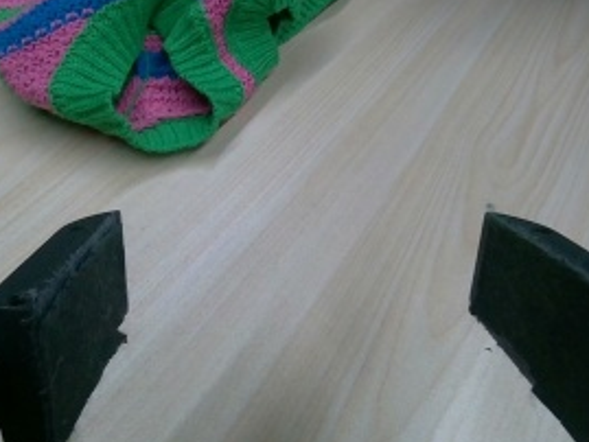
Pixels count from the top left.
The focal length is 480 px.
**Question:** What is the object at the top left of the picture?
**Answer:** A colourful knitted garment

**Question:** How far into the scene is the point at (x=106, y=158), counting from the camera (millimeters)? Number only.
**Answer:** 182

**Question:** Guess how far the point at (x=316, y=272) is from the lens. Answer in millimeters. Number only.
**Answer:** 168

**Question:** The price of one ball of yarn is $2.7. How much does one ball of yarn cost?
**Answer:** $2.7

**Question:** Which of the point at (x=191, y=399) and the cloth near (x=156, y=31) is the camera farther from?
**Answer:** cloth near (x=156, y=31)

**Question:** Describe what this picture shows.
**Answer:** A pink, green and blue knitted item lies on a pale wood-grain surface, with two dark gripper fingers reaching in from the left and right.

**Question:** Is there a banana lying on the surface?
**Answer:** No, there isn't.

